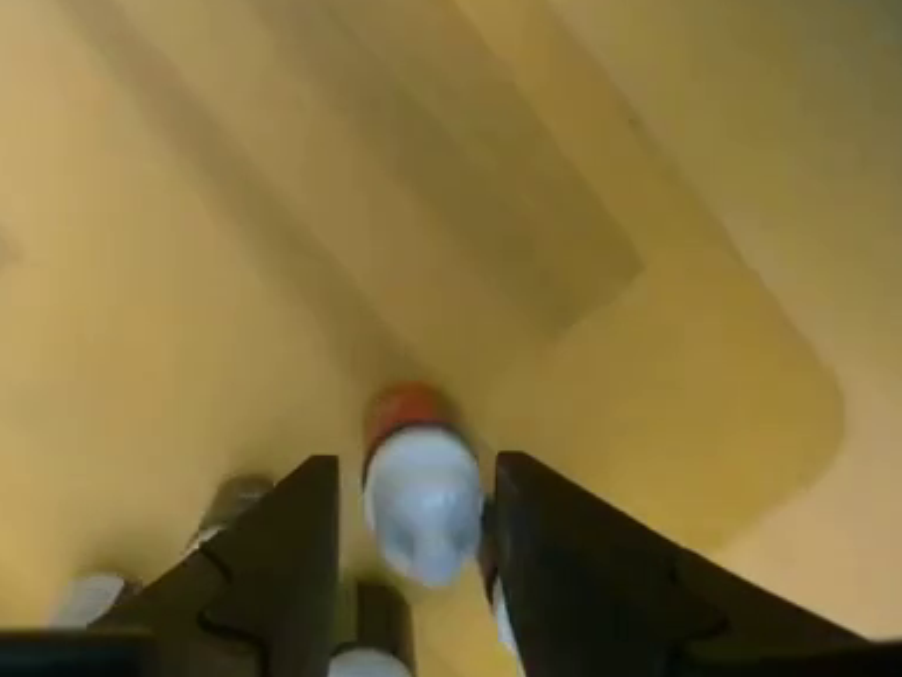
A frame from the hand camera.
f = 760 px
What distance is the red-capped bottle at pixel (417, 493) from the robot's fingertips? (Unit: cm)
approx 0.3 cm
